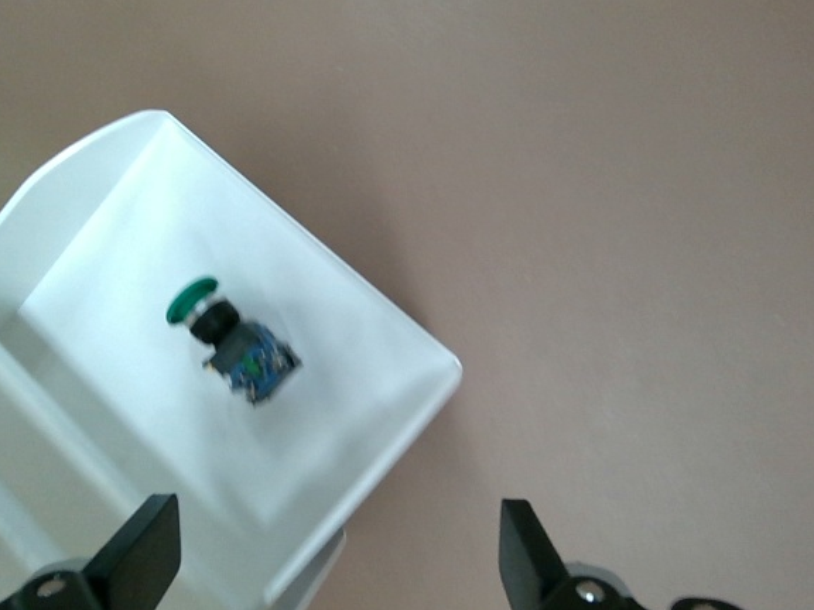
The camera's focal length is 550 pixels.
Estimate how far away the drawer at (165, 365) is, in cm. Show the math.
Real size ≈ 24.9 cm
Edge pixels: (18, 585), (274, 205)
Size in pixels = √((274 − 18)² + (585 − 205)²) = 458 px
Distance from the camera = focal length × real size ÷ size in pixels = 550 × 24.9 ÷ 458 = 29.9 cm
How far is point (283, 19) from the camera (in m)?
0.434
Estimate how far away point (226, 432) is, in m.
0.345
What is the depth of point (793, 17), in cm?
36.7
